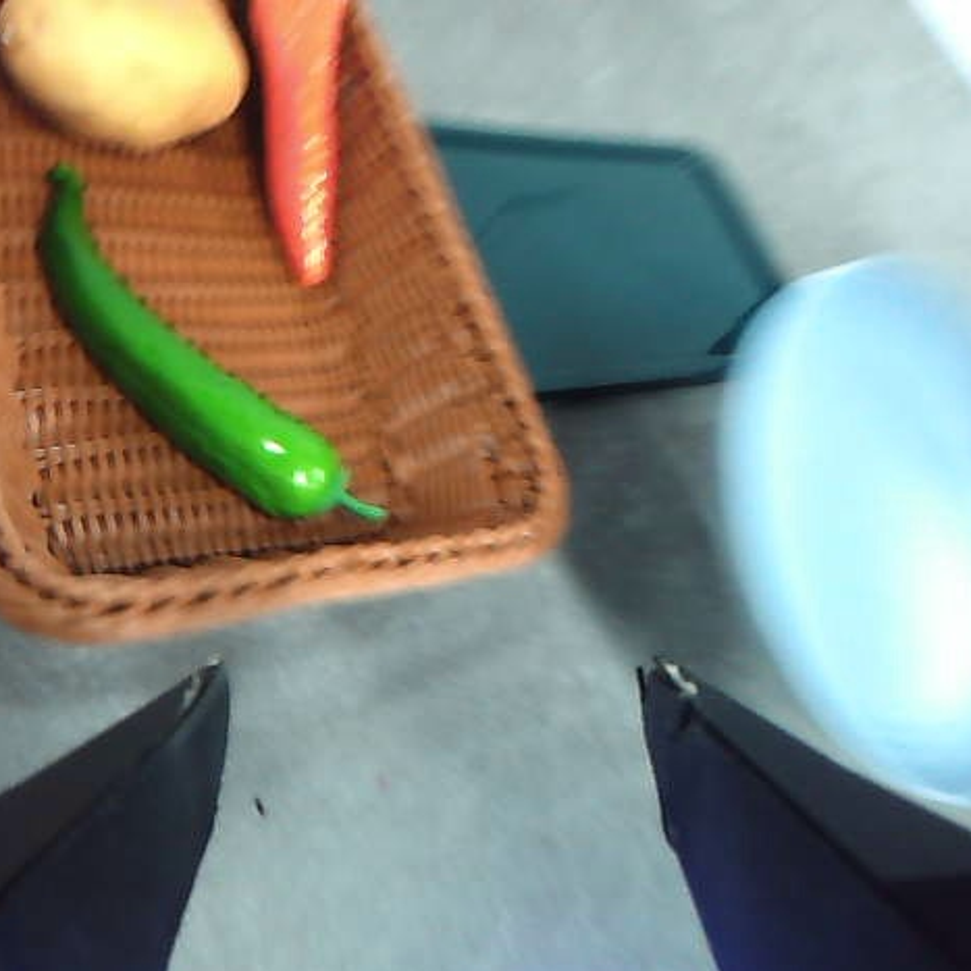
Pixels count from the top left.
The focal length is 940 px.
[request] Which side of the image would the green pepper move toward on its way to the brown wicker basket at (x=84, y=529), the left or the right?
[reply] left
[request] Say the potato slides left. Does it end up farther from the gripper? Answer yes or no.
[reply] yes
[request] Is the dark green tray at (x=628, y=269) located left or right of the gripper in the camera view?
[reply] right
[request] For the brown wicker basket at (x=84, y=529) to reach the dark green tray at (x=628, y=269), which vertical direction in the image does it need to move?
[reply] up
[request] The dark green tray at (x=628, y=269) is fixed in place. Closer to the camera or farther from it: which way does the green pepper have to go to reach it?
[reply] farther
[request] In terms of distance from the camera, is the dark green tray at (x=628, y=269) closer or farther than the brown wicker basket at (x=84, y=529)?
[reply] farther
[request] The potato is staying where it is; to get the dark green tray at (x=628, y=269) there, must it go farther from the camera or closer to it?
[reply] closer
